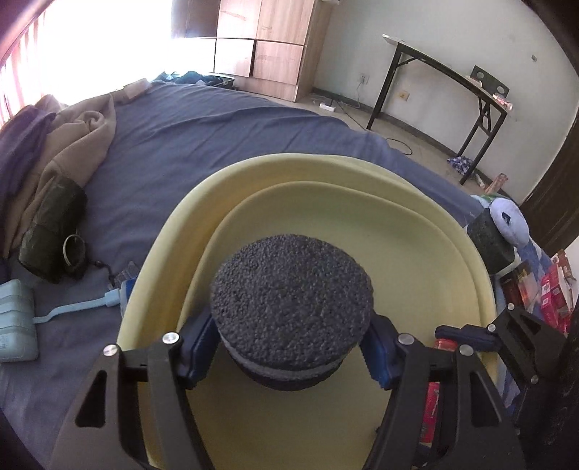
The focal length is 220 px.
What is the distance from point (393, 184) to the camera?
0.559 ft

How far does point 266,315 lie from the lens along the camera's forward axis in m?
0.07

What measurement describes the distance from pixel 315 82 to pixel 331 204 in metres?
2.18

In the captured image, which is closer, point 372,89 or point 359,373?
point 359,373

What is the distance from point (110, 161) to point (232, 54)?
1.81 metres

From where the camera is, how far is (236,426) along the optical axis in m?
0.10

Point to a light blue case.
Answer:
[16,322]

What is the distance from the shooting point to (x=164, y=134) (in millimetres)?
247

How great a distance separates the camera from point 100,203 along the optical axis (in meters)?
0.18

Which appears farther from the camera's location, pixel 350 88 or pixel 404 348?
pixel 350 88

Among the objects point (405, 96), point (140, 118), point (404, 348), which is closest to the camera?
point (404, 348)

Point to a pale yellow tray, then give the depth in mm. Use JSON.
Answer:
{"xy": [362, 217], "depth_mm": 178}

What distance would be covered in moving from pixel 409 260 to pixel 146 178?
277 millimetres

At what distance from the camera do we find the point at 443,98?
131.6 cm

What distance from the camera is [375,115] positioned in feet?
4.59

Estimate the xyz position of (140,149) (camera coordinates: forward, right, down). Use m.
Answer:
(0.227, -0.191, -0.117)

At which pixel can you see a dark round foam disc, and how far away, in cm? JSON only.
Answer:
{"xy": [291, 300], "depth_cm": 7.4}

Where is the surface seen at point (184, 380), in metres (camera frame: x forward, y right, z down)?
(0.059, -0.036, 0.049)

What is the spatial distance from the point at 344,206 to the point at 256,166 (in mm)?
77

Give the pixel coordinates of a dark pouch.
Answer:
(54,231)

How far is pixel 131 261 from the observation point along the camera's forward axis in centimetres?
16.0
